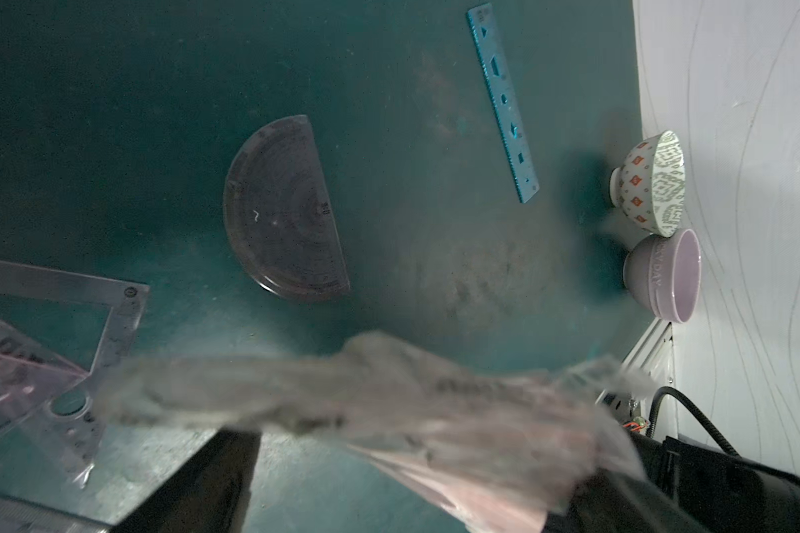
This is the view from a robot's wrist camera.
Query: The lilac bowl at column 665, row 276 would vanish from the frame earliest under a pan in which direction, left or right?
Result: left
Query: Sliding the lilac bowl at column 665, row 276 straight sideways out of the frame, which way is the shorter trip, right or left?
Result: right
